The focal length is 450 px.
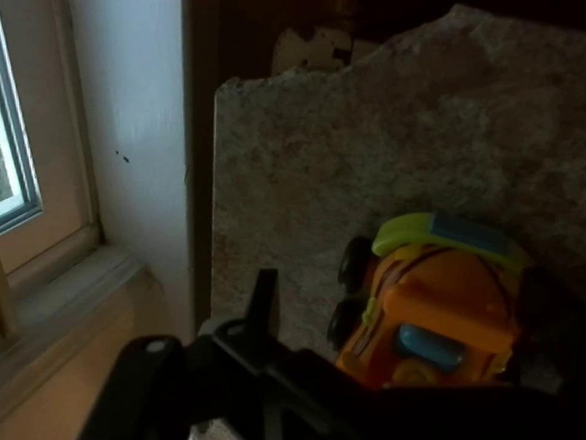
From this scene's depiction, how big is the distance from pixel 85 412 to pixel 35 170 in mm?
186

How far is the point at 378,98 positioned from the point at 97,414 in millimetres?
159

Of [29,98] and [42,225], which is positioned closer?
[29,98]

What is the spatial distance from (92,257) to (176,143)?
0.421 ft

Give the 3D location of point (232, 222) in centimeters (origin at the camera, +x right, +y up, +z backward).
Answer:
(-3.5, -0.2, -26.4)

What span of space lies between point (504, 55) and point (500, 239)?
7.2cm

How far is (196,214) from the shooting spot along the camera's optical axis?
343 mm

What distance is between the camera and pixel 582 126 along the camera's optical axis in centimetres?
16.7

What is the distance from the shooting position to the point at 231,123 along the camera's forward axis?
23.3 cm

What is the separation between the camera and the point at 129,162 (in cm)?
33.9

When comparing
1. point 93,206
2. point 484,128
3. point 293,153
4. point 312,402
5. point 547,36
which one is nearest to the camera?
point 312,402

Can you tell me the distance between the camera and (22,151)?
1.029 ft

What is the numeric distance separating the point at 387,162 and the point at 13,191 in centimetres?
26.5

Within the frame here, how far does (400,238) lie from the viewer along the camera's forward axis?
0.185 m

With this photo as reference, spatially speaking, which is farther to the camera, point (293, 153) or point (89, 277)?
point (89, 277)

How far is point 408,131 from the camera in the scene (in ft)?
0.644

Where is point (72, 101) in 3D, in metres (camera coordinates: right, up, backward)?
(-0.155, 0.083, -0.327)

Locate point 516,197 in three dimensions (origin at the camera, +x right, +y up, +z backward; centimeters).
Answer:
(9.7, 1.0, -19.0)

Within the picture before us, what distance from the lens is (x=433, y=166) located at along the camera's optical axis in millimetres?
199

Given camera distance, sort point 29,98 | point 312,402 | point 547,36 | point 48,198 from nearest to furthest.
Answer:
point 312,402, point 547,36, point 29,98, point 48,198

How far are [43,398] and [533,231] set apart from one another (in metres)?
0.313

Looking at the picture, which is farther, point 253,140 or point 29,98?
point 29,98

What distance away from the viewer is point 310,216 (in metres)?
0.239
